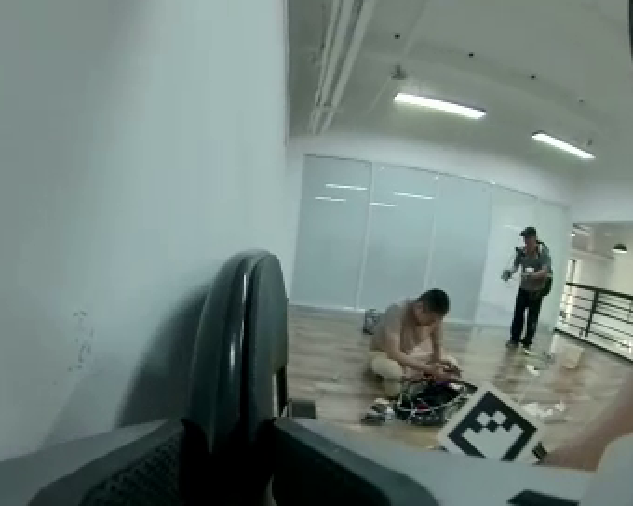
Give me the range from the camera to the point at (x=306, y=214). Use m. A rough figure will do. Return JSON.
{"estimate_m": 3.8}
Please determine how far apart the point at (x=317, y=140) and the point at (x=317, y=214) are. Use m. A rough figure will do. Return JSON.
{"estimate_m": 1.0}
Can you tell how far the point at (x=317, y=140) is from the camera? Use m. A rough figure will do. Return JSON.
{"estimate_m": 3.7}
